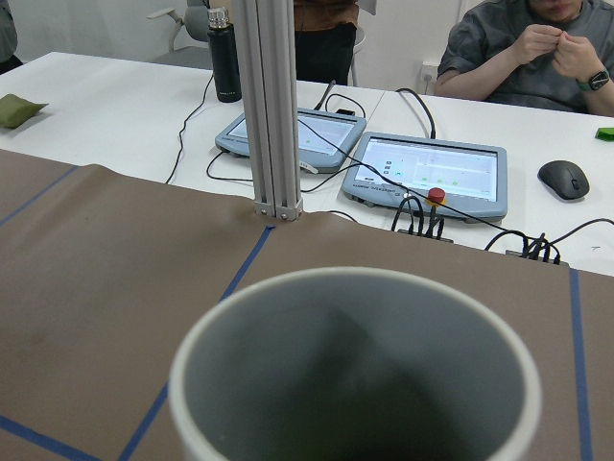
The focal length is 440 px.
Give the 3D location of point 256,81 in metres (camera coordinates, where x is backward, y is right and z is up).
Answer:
(-0.521, -0.061, 0.174)

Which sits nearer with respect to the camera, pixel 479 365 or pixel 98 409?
pixel 479 365

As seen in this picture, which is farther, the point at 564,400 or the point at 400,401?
the point at 564,400

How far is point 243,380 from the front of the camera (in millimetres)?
136

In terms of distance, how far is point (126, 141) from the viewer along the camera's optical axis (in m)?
1.062

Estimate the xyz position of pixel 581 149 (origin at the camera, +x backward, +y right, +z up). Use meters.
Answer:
(-0.970, 0.600, 0.175)

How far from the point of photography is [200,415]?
11.2 centimetres

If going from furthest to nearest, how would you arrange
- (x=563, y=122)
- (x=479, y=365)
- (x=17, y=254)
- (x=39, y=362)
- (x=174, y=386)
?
(x=563, y=122)
(x=17, y=254)
(x=39, y=362)
(x=479, y=365)
(x=174, y=386)

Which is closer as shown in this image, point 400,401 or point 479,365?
point 479,365

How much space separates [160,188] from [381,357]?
645 millimetres

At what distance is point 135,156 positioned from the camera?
101.1 centimetres

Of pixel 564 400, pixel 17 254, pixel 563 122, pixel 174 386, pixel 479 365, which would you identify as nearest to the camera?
pixel 174 386

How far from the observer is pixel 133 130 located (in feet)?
3.618

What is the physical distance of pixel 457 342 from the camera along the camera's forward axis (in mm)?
128

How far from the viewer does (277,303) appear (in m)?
0.138

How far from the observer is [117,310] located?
0.538 m

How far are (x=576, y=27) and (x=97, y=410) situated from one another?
1.412 m

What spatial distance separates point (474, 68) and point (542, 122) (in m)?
0.293

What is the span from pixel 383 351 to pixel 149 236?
21.83 inches

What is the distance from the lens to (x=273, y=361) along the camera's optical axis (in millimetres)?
144

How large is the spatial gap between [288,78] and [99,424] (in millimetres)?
414

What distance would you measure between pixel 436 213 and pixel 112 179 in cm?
55.8

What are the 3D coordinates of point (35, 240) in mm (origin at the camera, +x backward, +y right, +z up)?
(-641, -395, -17)
